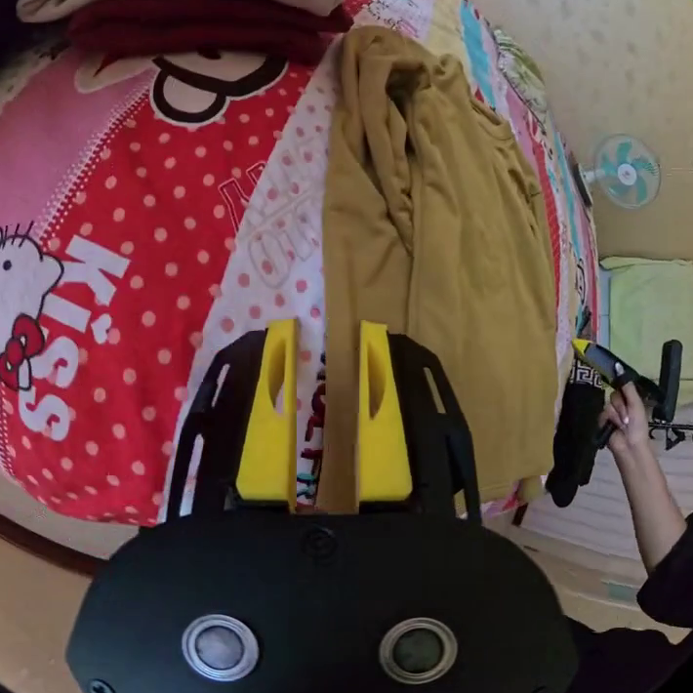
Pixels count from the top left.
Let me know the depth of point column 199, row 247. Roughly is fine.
14 cm
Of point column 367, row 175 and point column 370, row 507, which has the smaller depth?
Point column 370, row 507
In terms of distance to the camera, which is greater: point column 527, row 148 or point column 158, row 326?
Point column 527, row 148
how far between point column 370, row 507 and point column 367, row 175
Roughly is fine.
23 cm
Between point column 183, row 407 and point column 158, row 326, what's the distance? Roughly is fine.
5 cm
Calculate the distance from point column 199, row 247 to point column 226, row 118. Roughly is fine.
10 cm
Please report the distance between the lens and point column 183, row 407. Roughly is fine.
14 cm
